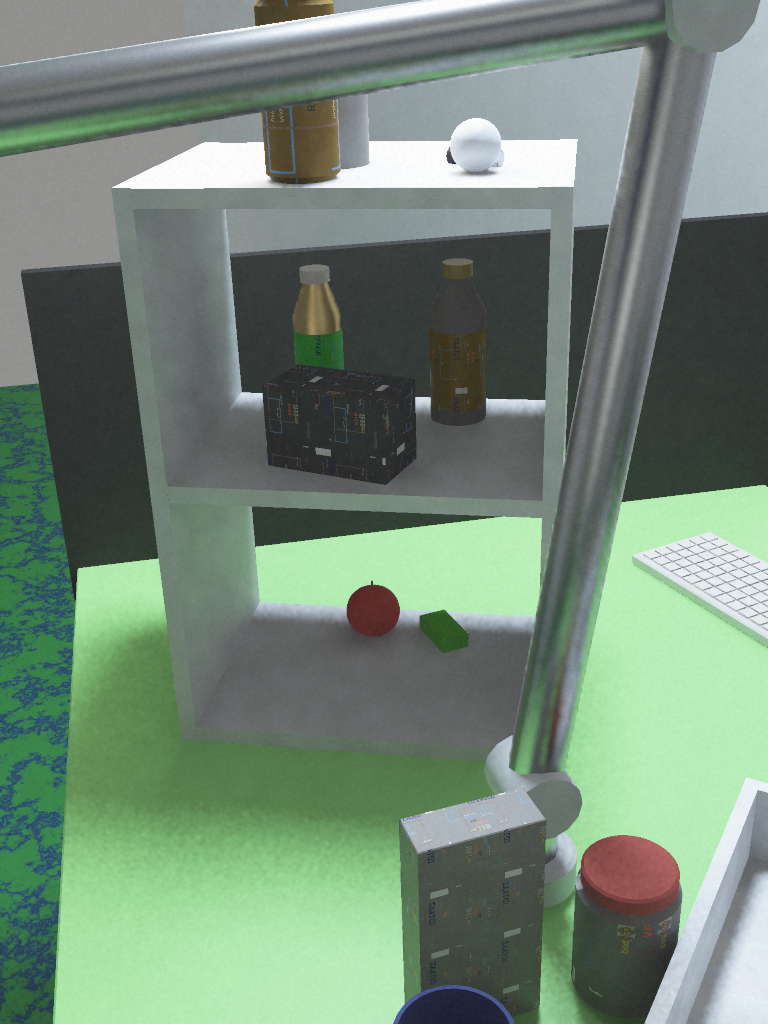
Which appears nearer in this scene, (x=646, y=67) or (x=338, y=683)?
(x=646, y=67)

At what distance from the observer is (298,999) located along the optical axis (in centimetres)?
89.2

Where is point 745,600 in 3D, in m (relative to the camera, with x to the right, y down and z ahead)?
(0.427, 0.105, 1.382)

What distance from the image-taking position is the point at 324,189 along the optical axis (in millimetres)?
933

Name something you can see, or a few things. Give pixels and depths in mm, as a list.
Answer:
- bottle (457,348): 1153 mm

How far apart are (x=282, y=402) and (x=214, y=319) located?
0.174m

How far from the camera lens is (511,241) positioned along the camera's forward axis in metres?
1.484

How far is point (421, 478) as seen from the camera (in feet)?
3.513

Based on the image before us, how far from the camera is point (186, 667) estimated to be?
115.6cm

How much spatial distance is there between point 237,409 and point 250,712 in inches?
12.62

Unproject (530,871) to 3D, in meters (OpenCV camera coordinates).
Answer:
(0.102, 0.251, 0.815)

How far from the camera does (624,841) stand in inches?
34.28

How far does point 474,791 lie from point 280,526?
1.902 feet

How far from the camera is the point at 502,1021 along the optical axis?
76.0 centimetres

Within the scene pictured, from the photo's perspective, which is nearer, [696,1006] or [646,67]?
[646,67]

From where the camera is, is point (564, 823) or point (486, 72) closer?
point (486, 72)

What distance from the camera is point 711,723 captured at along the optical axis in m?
1.193

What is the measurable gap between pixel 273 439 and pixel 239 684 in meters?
0.304
